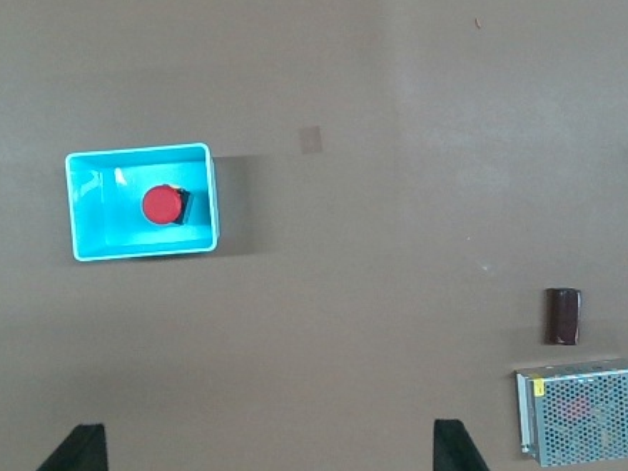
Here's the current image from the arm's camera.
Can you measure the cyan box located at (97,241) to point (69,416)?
20.7 centimeters
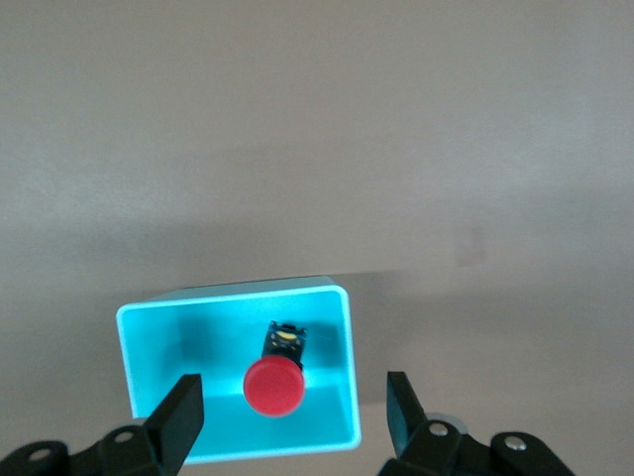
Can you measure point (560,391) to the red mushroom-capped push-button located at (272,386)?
24.6 centimeters
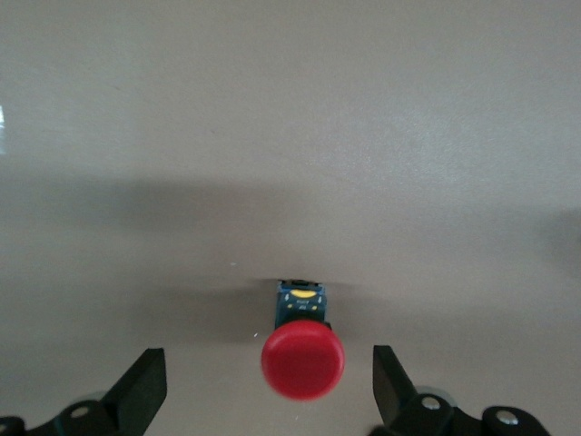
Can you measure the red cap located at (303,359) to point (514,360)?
17.3 centimeters
